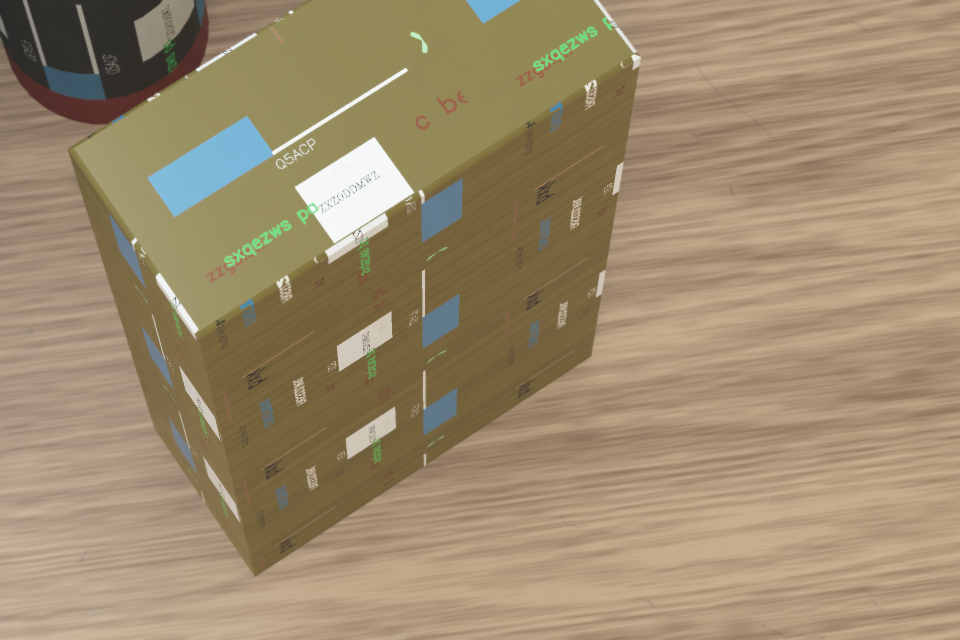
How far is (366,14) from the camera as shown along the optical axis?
0.512 m

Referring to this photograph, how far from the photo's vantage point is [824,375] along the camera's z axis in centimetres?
67.0

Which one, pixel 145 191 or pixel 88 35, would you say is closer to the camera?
pixel 145 191

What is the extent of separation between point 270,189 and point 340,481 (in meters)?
0.138

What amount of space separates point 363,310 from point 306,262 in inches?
1.58

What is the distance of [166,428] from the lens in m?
0.638

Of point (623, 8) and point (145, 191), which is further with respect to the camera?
point (623, 8)

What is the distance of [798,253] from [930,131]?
0.042m

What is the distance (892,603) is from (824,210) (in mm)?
88

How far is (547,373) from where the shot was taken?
65.9cm

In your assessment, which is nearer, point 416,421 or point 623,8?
point 416,421

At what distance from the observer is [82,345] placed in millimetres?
670

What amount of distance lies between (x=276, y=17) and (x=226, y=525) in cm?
12.1

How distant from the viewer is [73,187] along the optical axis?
26.80 inches

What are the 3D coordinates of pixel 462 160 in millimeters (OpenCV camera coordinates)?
(-3, -26, 504)

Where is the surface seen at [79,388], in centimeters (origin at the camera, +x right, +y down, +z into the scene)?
(-8.6, 1.5, 66.7)

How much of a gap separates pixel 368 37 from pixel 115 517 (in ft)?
0.596

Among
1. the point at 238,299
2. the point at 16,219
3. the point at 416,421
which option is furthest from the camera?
the point at 16,219

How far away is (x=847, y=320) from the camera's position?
2.212ft

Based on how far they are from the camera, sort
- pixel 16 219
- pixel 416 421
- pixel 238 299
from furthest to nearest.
pixel 16 219, pixel 416 421, pixel 238 299

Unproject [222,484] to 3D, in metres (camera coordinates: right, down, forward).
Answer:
(-0.050, 0.032, 0.600)

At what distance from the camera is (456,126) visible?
0.506 metres

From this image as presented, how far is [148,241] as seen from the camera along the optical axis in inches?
19.66
